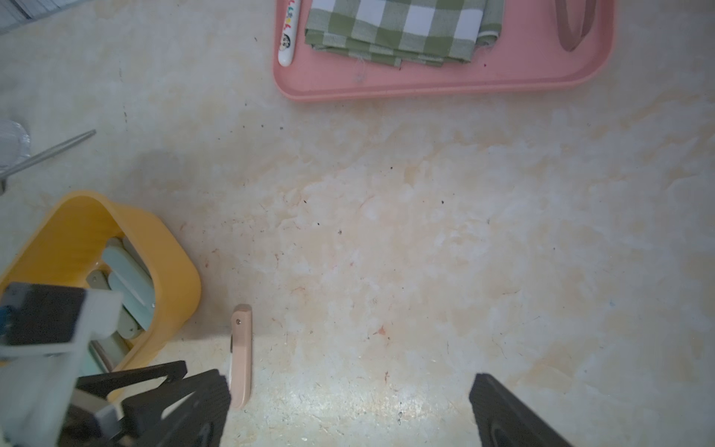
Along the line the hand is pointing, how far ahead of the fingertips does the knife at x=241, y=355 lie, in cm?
Approx. 12.5 cm.
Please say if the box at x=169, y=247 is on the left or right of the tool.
Left, that's it.
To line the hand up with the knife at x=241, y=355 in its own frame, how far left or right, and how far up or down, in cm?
Move 12.1 cm left and 14.1 cm down.
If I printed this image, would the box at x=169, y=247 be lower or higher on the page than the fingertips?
The box at x=169, y=247 is higher in the image.
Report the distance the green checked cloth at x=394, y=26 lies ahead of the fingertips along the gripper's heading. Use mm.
About 237 mm.
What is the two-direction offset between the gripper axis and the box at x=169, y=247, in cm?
It's 19.8 cm left and 4.2 cm down in the gripper's frame.
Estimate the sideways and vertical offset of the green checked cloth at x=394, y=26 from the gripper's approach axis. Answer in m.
Go 0.038 m right and 0.149 m up.
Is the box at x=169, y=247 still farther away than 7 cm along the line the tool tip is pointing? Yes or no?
Yes
